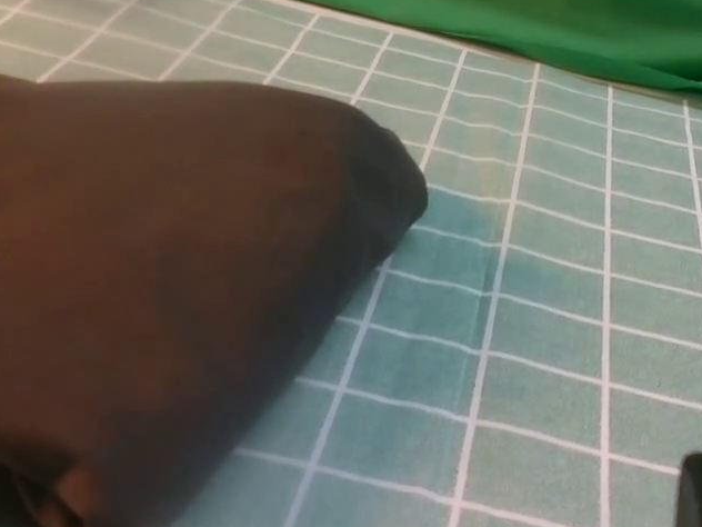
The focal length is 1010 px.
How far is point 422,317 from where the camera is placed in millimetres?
372

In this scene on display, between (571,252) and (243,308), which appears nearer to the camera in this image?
(243,308)

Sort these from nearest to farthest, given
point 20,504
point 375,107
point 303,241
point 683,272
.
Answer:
1. point 20,504
2. point 303,241
3. point 683,272
4. point 375,107

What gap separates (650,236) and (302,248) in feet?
0.59

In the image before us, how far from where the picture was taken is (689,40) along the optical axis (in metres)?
0.61

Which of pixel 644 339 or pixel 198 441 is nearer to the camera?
pixel 198 441

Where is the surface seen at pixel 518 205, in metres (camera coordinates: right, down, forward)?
(0.074, -0.026, 0.445)

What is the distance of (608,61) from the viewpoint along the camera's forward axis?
0.60 meters

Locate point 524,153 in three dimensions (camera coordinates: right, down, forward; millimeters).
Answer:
(85, -54, 488)

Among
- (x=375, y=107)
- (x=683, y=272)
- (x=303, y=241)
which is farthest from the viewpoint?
(x=375, y=107)

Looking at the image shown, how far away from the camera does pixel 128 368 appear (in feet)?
0.89

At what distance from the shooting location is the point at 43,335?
0.27 m

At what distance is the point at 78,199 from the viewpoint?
0.32 m

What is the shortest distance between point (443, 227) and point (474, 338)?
2.99 inches

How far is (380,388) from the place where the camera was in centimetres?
33.8

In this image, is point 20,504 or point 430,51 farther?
point 430,51

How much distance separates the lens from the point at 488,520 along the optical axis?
0.29 metres

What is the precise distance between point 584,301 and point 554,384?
0.05 metres

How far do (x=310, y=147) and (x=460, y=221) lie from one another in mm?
96

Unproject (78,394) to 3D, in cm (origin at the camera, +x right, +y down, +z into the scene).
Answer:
(-6.6, 3.2, 26.0)

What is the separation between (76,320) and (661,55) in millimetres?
452

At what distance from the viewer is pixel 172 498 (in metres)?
0.26

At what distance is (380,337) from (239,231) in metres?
0.07
